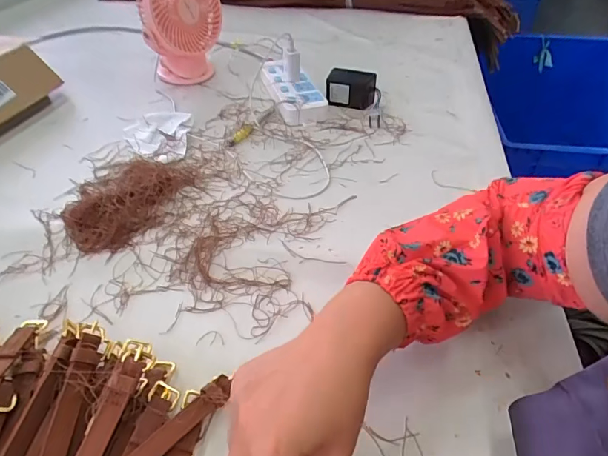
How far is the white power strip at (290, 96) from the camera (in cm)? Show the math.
Edges: (277, 60), (311, 121)
Actual size ≈ 12.2 cm
Size in the image = sqrt((311 - 277)^2 + (121 - 60)^2) = 70 px
Focal length ≈ 420 px
Distance from the camera = focal length * actual size / size in the image = 420 * 12.2 / 70 = 73.2 cm
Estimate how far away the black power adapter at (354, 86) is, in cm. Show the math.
Edges: (325, 88), (376, 88)
Actual size ≈ 8.4 cm
Size in the image = 376 - 325 = 51 px
Distance from the camera = focal length * actual size / size in the image = 420 * 8.4 / 51 = 69.2 cm
